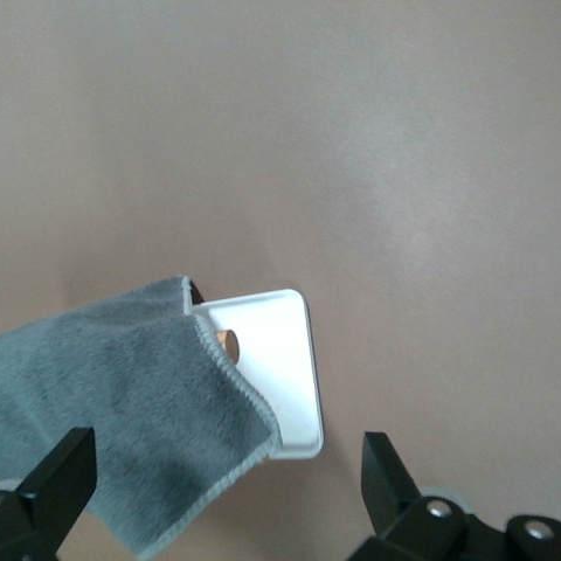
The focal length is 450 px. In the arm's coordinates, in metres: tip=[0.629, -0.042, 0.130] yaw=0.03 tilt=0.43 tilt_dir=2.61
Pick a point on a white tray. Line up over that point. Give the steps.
White tray: at (269, 321)
Going straight down, the gripper lands at: (241, 450)
Offset right in the image ≈ -0.031 m, ignoring height (the point only appears right of the landing spot because of the viewpoint)
Offset up in the image ≈ 0.056 m
Image right, in the arm's axes = (cos(yaw), sin(yaw)) = (cos(0.03), sin(0.03)) = (1.000, 0.030)
Image up, in the arm's axes = (-sin(yaw), cos(yaw)) = (-0.030, 1.000)
Move = offset right × image right + offset up × image up = -0.031 × (1.000, 0.030) + 0.056 × (-0.030, 1.000) = (-0.033, 0.055) m
Goal = tip + move = (0.629, -0.042) + (-0.033, 0.055) = (0.596, 0.013) m
Distance to move = √((-0.033)² + 0.055²) = 0.064 m
Lined up before the move (within 0.02 m)? 0.064 ≥ 0.02, so no
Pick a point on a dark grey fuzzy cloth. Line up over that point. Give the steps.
Dark grey fuzzy cloth: at (126, 365)
Going straight down, the gripper lands at: (241, 450)
Offset right in the image ≈ -0.050 m
Offset up in the image ≈ 0.033 m
Image right, in the arm's axes = (cos(yaw), sin(yaw)) = (cos(0.03), sin(0.03)) = (1.000, 0.030)
Image up, in the arm's axes = (-sin(yaw), cos(yaw)) = (-0.030, 1.000)
Move = offset right × image right + offset up × image up = -0.050 × (1.000, 0.030) + 0.033 × (-0.030, 1.000) = (-0.051, 0.032) m
Goal = tip + move = (0.629, -0.042) + (-0.051, 0.032) = (0.578, -0.010) m
Distance to move = √((-0.051)² + 0.032²) = 0.060 m
Lined up before the move (within 0.02 m)? 0.060 ≥ 0.02, so no
